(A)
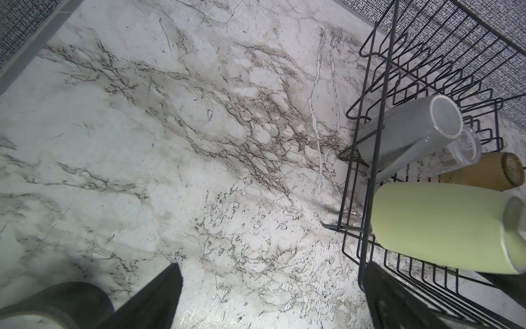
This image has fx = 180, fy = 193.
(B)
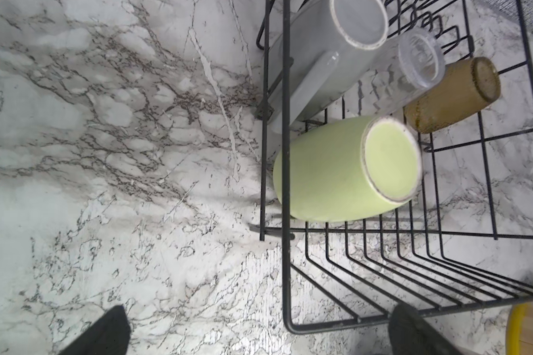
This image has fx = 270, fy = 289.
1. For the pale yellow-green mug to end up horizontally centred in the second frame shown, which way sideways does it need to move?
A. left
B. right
A
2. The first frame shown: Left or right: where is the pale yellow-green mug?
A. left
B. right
B
